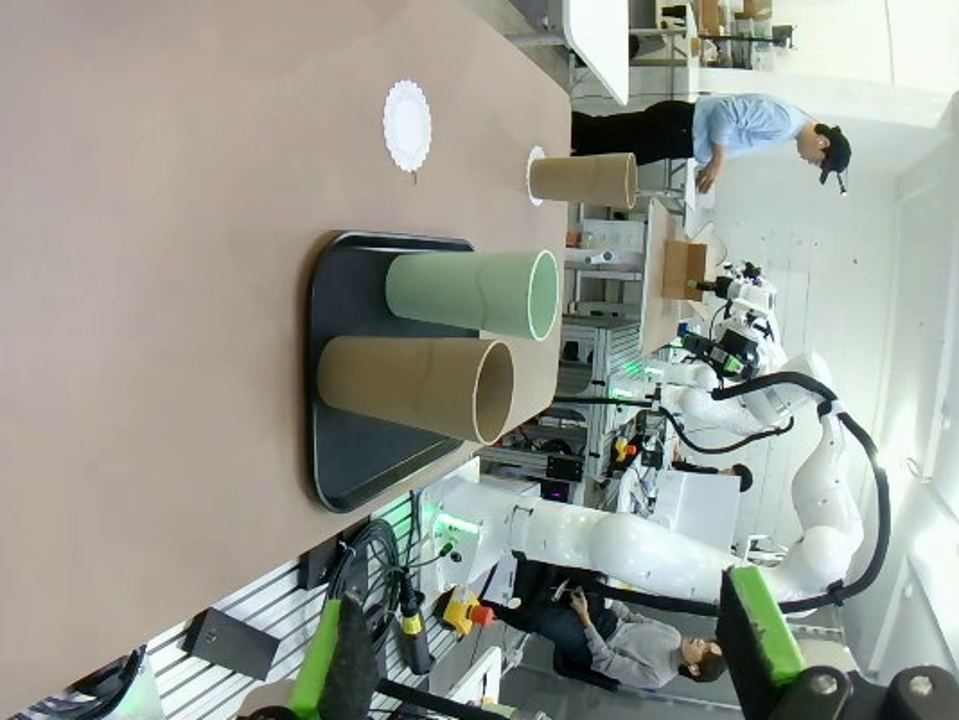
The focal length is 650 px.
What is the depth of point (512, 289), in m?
0.576
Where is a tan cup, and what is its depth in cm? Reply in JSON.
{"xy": [448, 386], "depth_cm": 49.8}
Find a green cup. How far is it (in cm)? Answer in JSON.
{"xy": [503, 293], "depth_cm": 58.1}
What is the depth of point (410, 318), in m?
0.665
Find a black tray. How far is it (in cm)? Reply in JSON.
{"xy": [360, 455], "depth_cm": 64.0}
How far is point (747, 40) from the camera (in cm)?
358.8
